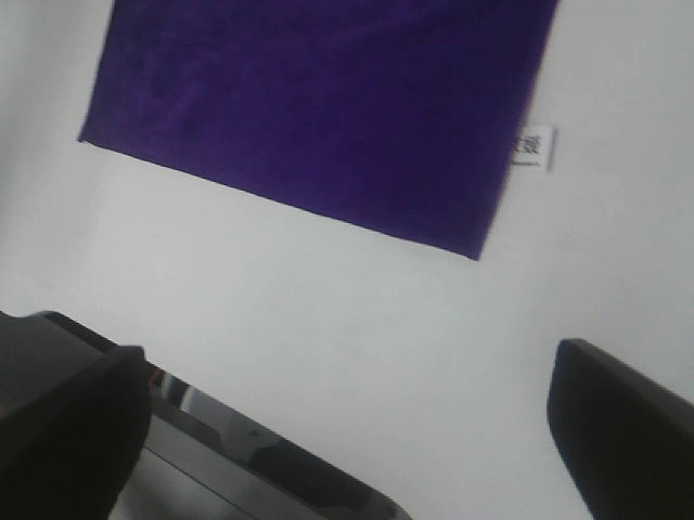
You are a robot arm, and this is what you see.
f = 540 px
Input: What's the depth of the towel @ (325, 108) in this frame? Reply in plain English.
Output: The photo places the towel @ (325, 108) at a depth of 33.7 centimetres.
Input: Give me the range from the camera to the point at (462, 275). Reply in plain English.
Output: The point at (462, 275) is at a depth of 30.4 centimetres.
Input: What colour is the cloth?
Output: Dark purple
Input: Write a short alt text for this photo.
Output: A piece of cloth with a small label lies flat on a pale surface, with dark gripper parts at the bottom.
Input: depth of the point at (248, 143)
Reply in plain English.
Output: The z-distance from the camera to the point at (248, 143) is 35.9 centimetres.
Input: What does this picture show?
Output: It shows a cloth spread on a light surface, seen from above, with dark gripper tips in the lower corners.
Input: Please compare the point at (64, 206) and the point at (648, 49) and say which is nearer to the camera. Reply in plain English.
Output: In the comparison between the point at (64, 206) and the point at (648, 49), the closer to the camera is the point at (648, 49).
